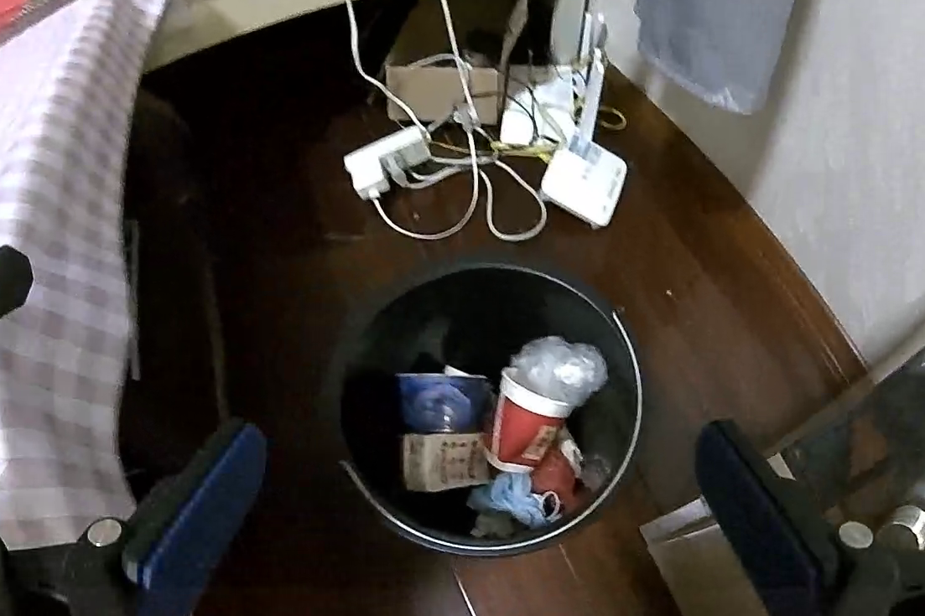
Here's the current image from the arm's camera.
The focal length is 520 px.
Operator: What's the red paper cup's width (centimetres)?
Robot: about 6.0 cm
